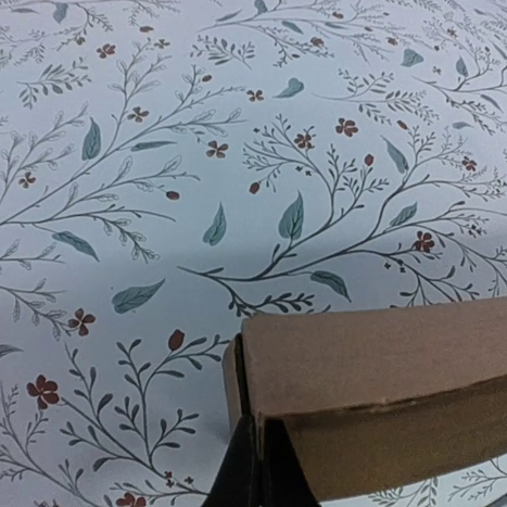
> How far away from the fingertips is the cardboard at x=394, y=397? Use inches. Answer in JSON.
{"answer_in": 1.6}
